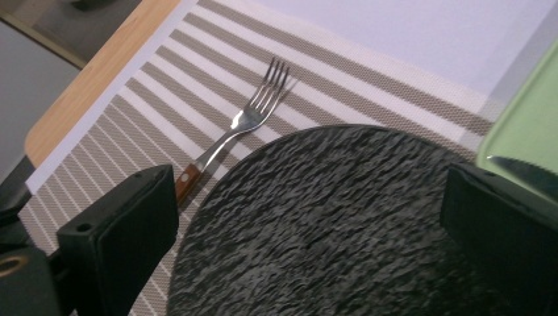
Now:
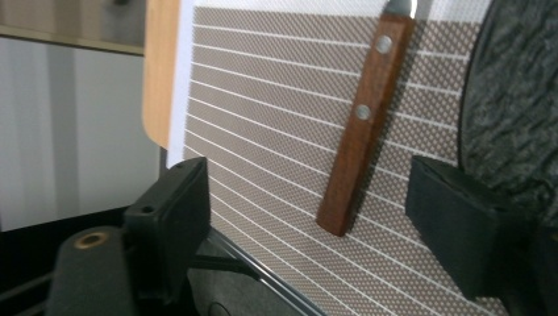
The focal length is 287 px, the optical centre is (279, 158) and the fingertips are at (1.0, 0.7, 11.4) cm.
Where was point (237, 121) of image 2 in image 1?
[101, 176]
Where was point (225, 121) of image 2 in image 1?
[93, 173]
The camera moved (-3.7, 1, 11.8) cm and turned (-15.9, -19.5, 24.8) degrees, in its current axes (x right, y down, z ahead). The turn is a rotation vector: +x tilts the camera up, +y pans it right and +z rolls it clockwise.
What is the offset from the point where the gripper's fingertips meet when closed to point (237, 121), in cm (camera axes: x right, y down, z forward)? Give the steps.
In image 1: (101, 176)
Lens distortion: small
With the camera's turn undone = (101, 176) rotated by (15.9, 19.5, -24.8) degrees = (219, 145)
Disparity in y = 145 − 121 = 24 px
Pixels from centre = 145 − 158 = -13 px
Depth = (focal length × move down − pixels from centre × move ahead) ÷ disparity = (287 × 1 − (-13) × 11.8) ÷ 24 = (287 − (-153.4)) ÷ 24 = 440.4 ÷ 24 = 18.3 cm
Right of the camera = (x − centre x) × depth ÷ focal length = (237 − 279) × 18.3 ÷ 287 = -2.7 cm
Down from the camera = (y − centre y) × depth ÷ focal length = (121 − 158) × 18.3 ÷ 287 = -2.4 cm
Offset = (right, down, depth) − fingertips = (-2.7, -2.4, 18.3) − (1.0, 0.7, 11.4) = (-3.7, -3.1, 6.9) cm
If I closed now, would that point be between the fingertips? no
